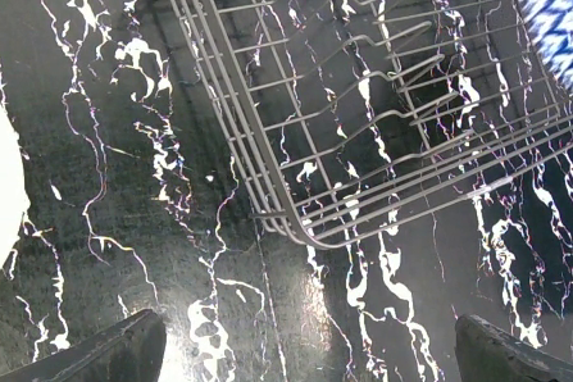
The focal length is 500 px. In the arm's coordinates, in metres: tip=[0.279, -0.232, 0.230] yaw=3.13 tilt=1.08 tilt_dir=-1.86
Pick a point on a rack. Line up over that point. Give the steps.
Rack: at (377, 86)
Going straight down, the gripper lands at: (163, 328)
Gap right in the picture: about 0.171 m
Gap up in the picture: about 0.218 m
Picture right, in the arm's axes = (cos(yaw), sin(yaw)) = (cos(3.13), sin(3.13)) = (-1.000, 0.012)
Picture up, in the arm's axes = (-sin(yaw), cos(yaw)) = (-0.012, -1.000)
Move = gap right * picture right + gap up * picture up = 0.171 * (-1.000, 0.012) + 0.218 * (-0.012, -1.000) = (-0.174, -0.216) m
New position = tip + move = (0.279, -0.232) + (-0.174, -0.216) = (0.105, -0.448) m
Distance to move = sqrt((-0.174)^2 + (-0.216)^2) = 0.277 m
Lined up to begin with (within 0.02 m)? 0.277 >= 0.02, so no
